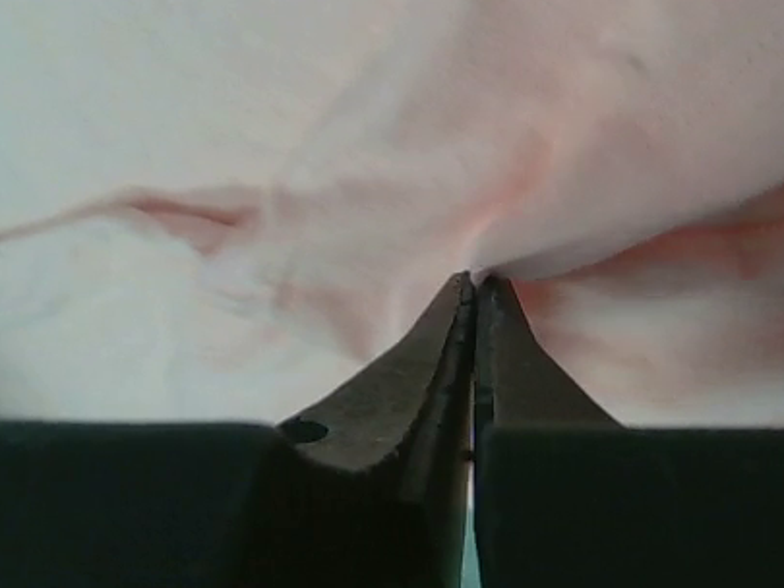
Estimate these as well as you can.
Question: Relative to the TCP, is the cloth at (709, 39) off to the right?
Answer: yes

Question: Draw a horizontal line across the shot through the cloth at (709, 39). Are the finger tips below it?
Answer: yes

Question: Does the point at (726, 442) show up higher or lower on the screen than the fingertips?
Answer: lower

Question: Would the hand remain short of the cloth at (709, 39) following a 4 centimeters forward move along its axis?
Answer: no

